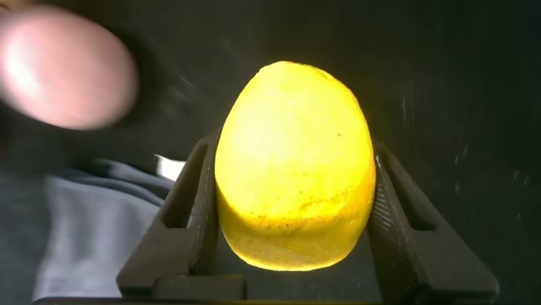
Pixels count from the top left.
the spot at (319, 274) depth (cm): 21.5
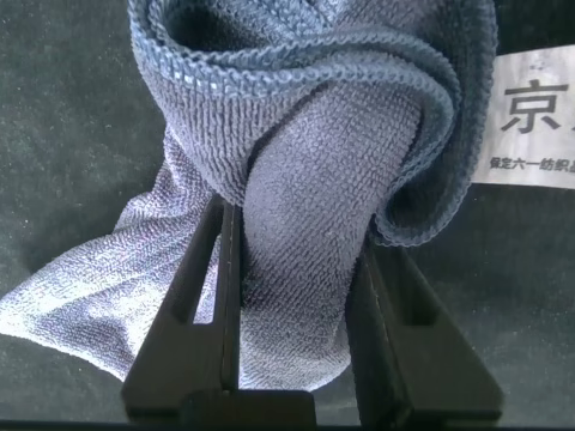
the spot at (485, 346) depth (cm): 15.8
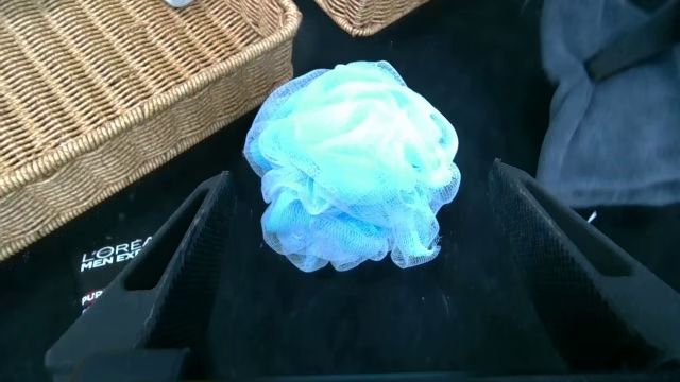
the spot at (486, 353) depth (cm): 25.1
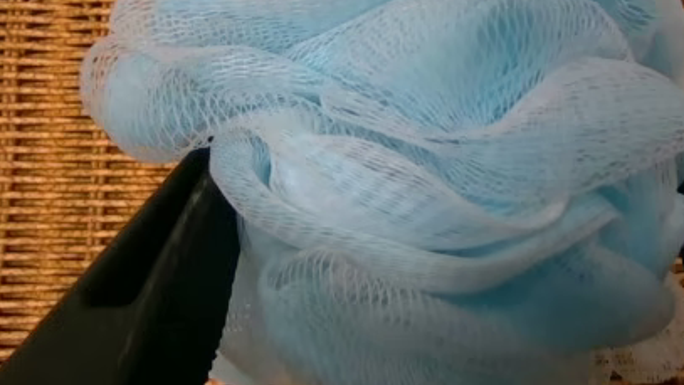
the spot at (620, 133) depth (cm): 7.5
